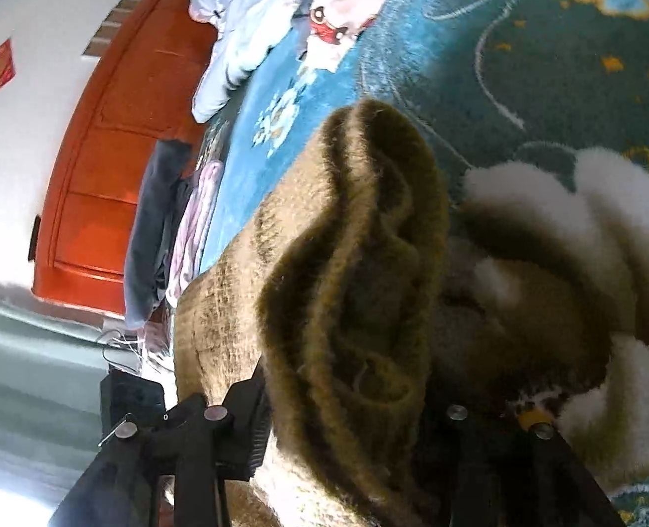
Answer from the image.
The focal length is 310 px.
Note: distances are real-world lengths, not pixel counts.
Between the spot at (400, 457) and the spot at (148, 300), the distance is 61 cm.
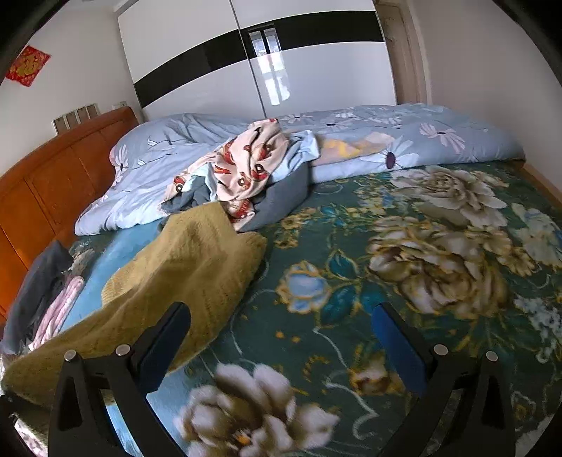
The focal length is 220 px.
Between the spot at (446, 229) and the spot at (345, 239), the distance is 17 cm.
